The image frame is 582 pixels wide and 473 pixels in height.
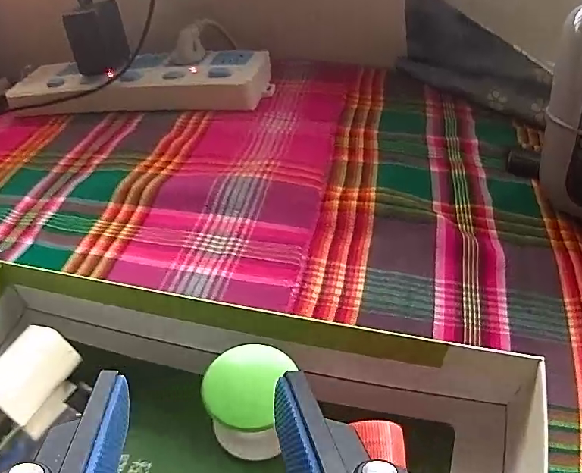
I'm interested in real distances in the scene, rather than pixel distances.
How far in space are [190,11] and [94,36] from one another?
0.109 metres

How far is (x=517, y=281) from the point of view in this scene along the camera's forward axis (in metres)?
0.229

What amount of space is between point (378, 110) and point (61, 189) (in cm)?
25.2

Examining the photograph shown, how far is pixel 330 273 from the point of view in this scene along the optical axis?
0.772 feet

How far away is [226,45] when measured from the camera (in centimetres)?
43.7

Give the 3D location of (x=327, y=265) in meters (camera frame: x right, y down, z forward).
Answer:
(0.019, 0.015, 0.239)

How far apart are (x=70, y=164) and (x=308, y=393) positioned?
0.963 ft

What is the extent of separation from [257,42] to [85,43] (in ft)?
0.551

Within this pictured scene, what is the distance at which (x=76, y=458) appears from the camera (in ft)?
0.245

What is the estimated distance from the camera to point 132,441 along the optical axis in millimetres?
165

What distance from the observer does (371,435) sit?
139 millimetres

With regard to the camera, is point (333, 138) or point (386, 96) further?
point (386, 96)

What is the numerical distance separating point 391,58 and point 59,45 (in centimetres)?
37.8

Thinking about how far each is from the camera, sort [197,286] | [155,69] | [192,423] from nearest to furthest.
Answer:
[192,423], [197,286], [155,69]

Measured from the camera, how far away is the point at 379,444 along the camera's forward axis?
0.447 feet

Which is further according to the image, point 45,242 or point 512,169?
point 512,169

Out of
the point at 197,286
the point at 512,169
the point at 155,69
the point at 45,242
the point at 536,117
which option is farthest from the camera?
the point at 155,69

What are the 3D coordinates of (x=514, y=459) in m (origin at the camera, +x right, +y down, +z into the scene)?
(0.088, 0.079, 0.146)

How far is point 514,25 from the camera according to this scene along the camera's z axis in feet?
1.185

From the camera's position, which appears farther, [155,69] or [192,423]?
[155,69]

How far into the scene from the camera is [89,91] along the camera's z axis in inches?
14.72

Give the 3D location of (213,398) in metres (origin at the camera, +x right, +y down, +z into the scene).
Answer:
(-0.025, 0.054, 0.148)

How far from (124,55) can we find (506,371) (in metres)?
0.410
